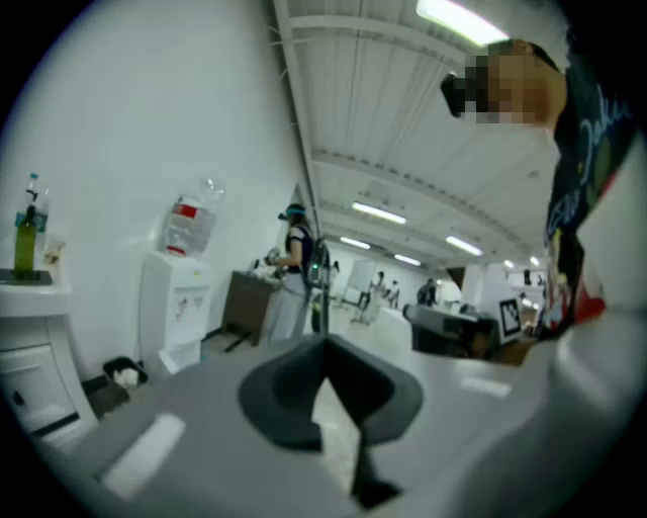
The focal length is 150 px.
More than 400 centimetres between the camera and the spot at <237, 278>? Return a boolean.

false

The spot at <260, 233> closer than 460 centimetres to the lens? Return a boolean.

true

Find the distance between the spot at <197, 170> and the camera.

73 centimetres

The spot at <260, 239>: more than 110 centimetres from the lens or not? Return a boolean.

true

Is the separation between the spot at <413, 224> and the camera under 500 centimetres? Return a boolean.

true

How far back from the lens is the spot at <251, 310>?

143 centimetres

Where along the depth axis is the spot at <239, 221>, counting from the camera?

136 centimetres

